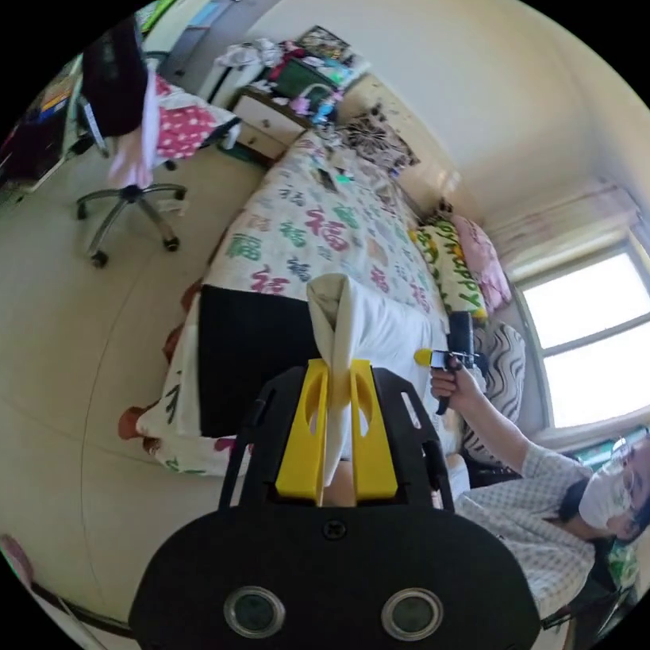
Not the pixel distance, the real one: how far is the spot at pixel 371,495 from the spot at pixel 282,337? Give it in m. About 0.222 m, straight-line.
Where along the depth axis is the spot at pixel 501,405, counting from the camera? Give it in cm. The spot at pixel 501,405 sits about 102.1 cm away.
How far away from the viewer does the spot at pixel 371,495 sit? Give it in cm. Close to 5.3 cm.
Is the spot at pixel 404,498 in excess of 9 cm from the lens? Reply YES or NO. NO
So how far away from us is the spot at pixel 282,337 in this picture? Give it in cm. Looks like 26.2 cm.
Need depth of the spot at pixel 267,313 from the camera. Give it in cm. The spot at pixel 267,313 sits about 26.2 cm away.
